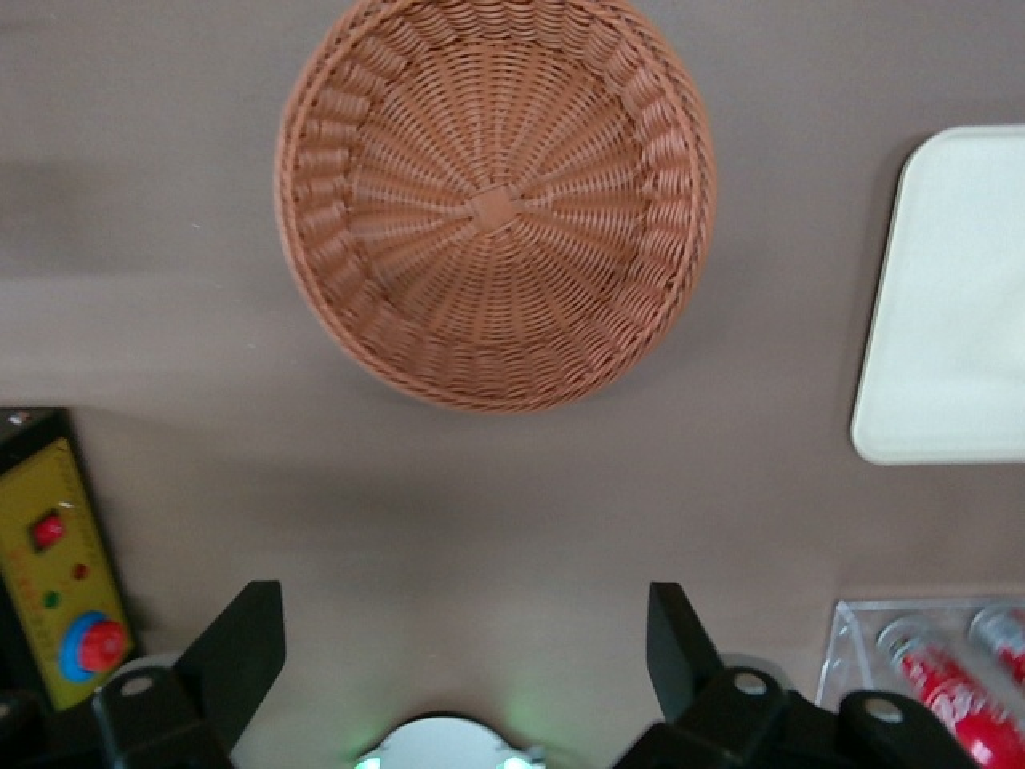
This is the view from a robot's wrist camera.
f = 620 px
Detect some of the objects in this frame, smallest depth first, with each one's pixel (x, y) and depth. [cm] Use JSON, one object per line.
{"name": "round wicker basket", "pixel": [490, 205], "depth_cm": 46.0}
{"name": "white plastic tray", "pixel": [944, 375], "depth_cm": 51.2}
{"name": "yellow black control box", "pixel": [64, 628], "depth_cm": 51.9}
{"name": "red soda can", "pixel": [912, 646], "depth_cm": 57.7}

